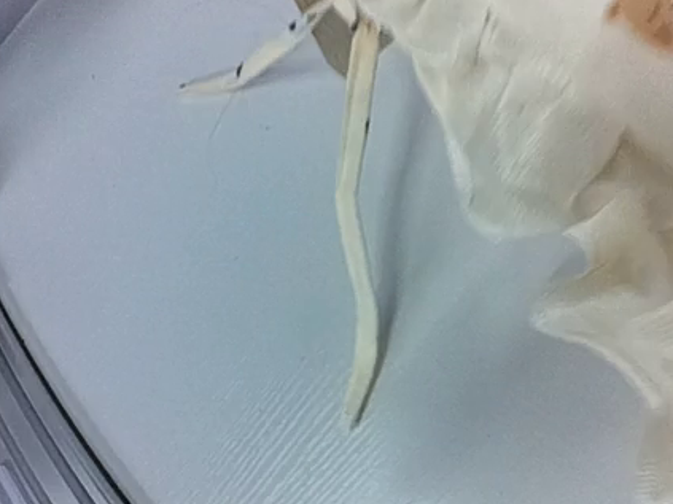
1. Can you see a metal rail? (yes/no)
yes
2. Is the distance from the camera to pixel [587, 355] smaller than the distance from the camera to pixel [42, 490]? (yes/no)
yes
